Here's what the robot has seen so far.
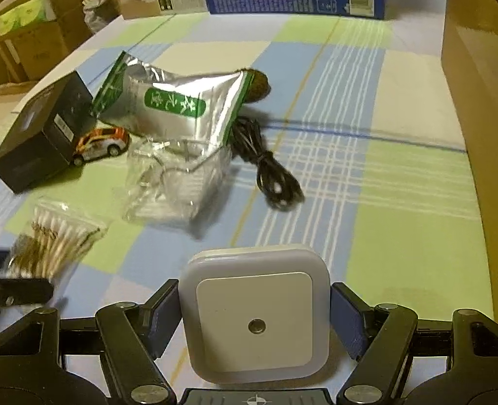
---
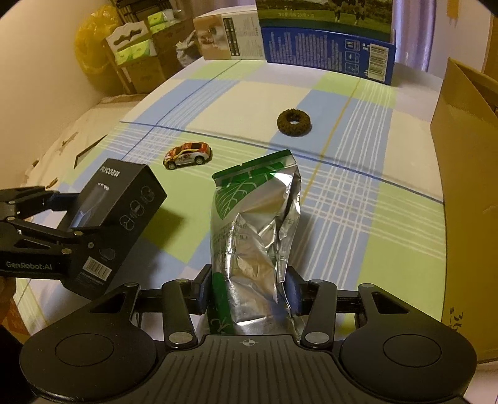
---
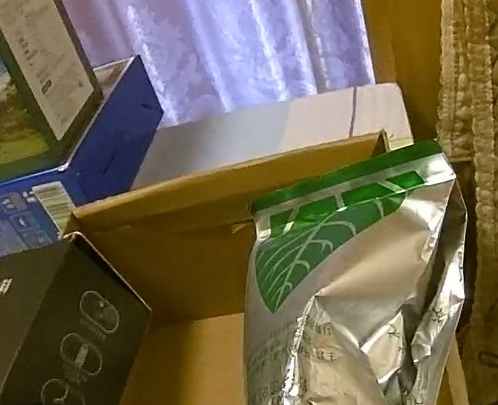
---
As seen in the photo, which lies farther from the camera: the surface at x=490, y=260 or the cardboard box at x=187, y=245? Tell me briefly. The surface at x=490, y=260.
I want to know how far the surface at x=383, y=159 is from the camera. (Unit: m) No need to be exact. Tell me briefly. Close to 0.17 m.
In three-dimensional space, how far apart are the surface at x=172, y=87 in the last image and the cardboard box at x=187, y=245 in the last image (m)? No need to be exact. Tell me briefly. 1.31 m
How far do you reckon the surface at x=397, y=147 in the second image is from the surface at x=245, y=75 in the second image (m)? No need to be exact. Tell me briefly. It comes to 0.33 m.
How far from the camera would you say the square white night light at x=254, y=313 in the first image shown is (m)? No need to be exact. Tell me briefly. Its depth is about 0.13 m.
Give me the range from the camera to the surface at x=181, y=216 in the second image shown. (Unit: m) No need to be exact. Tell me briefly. Around 0.24 m.
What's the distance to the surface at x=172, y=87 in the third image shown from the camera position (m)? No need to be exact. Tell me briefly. It's 1.63 m away.
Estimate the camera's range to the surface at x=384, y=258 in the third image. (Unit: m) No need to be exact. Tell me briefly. Looks like 0.14 m.
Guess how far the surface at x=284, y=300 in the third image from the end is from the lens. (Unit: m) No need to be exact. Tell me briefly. About 0.13 m from the camera.
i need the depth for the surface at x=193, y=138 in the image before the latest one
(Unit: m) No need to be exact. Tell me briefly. The depth is 0.32 m.
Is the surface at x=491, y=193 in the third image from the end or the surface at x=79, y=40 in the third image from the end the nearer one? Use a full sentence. It looks like the surface at x=491, y=193 in the third image from the end is nearer.
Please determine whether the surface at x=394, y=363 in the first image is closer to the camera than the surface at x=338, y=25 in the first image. Yep.
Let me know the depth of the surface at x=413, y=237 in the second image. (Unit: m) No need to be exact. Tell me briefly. I'd say 0.19 m.
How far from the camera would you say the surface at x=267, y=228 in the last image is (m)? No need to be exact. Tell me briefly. Somewhere near 0.17 m.
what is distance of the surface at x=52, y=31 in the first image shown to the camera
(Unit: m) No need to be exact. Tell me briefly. Around 1.00 m.
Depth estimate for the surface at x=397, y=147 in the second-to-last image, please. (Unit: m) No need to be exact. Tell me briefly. Roughly 0.25 m.
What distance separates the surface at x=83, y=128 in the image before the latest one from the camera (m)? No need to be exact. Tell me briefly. Around 1.10 m.
